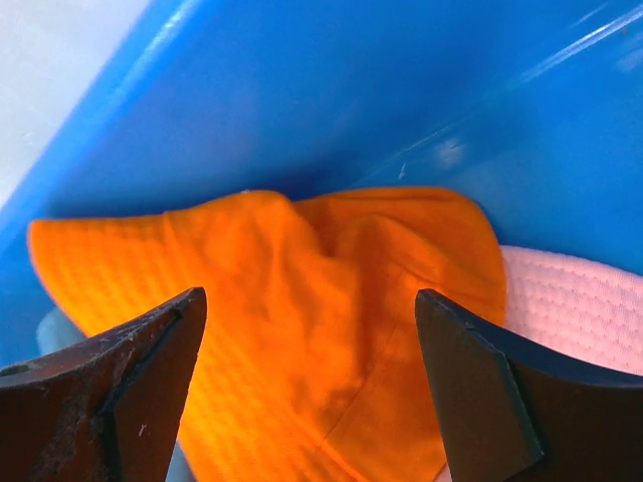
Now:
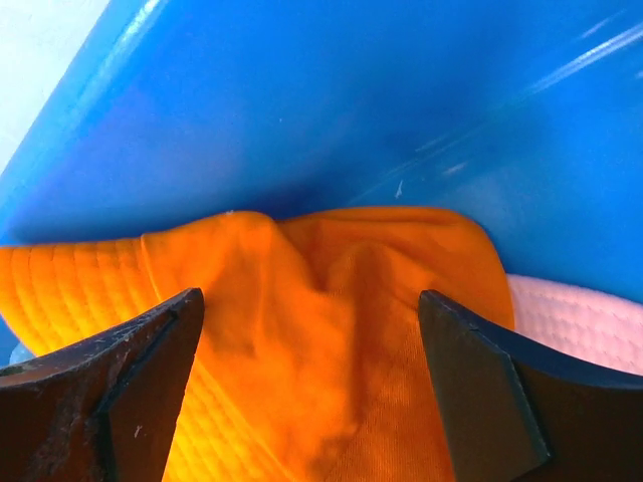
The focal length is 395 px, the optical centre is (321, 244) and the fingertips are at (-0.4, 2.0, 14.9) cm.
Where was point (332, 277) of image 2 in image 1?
[340, 252]
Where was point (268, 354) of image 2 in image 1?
[282, 317]
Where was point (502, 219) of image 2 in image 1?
[495, 196]
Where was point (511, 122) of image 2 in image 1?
[502, 109]
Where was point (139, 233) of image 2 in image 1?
[162, 209]
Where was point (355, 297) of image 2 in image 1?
[361, 268]
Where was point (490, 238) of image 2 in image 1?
[485, 213]
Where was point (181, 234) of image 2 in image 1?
[201, 211]
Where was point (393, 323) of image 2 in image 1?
[395, 291]
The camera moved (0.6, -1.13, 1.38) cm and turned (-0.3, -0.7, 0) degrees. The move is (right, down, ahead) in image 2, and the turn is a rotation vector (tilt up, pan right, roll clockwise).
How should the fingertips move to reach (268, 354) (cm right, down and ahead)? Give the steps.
Same point in image 1: (282, 317)
Lens distortion: small
Corrected for the turn = (282, 317) rotated by (0.3, 0.7, 0) degrees = (287, 315)
Shift in y = 315 - 354 = -39 px
Pixels from centre = 315 - 244 = 71 px
Depth = (focal length * move down - pixels from centre * move ahead) / shift = (395 * (-1.13) - 71 * 1.38) / (-39) = (-446.35 - 97.98) / (-39) = -544.33 / (-39) = 14.0 cm
Right of the camera = (x - centre x) * depth / focal length = (268 - 321) * 14.0 / 395 = -1.9 cm
Down from the camera = (y - centre y) * depth / focal length = (354 - 244) * 14.0 / 395 = 3.9 cm
Offset = (right, down, depth) - fingertips = (-1.9, 3.9, 14.0) - (-0.4, 2.0, 14.9) = (-1.5, 1.9, -0.9) cm
If I closed now, would that point be between the fingertips? yes
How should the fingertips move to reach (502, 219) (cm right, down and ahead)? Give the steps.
Same point in image 1: (495, 196)
Lens distortion: small
Corrected for the turn = (495, 196) rotated by (0.3, 0.7, 0) degrees = (501, 194)
Shift in y = 194 - 219 = -25 px
Pixels from centre = 194 - 244 = -50 px
Depth = (focal length * move down - pixels from centre * move ahead) / shift = (395 * (-1.13) - (-50) * 1.38) / (-25) = (-446.35 - (-69)) / (-25) = -377.35 / (-25) = 15.1 cm
Right of the camera = (x - centre x) * depth / focal length = (502 - 321) * 15.1 / 395 = 6.9 cm
Down from the camera = (y - centre y) * depth / focal length = (219 - 244) * 15.1 / 395 = -1.0 cm
Offset = (right, down, depth) - fingertips = (6.9, -1.0, 15.1) - (-0.4, 2.0, 14.9) = (7.3, -3.0, 0.2) cm
If I closed now, would that point be between the fingertips? no
